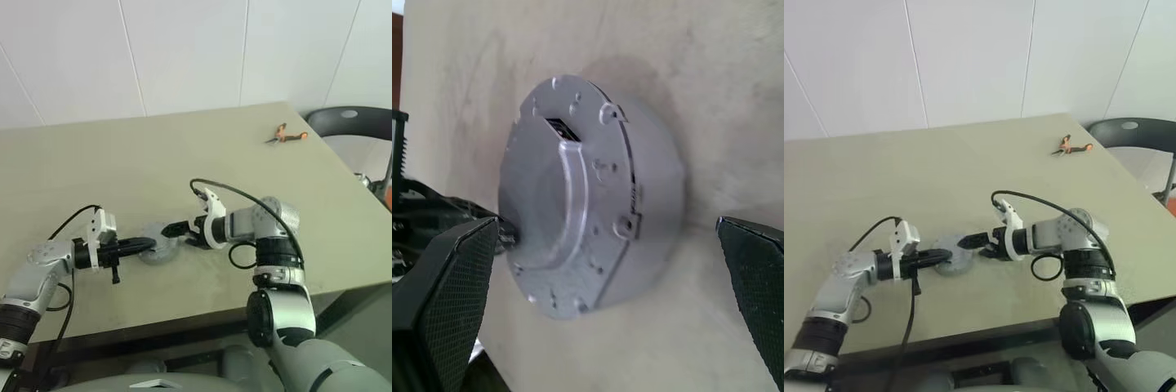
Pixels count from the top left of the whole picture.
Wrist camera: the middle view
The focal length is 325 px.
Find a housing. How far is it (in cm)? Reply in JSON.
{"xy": [590, 221], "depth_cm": 10.9}
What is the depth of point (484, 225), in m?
0.091
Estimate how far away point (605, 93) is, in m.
0.114
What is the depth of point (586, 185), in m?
0.111
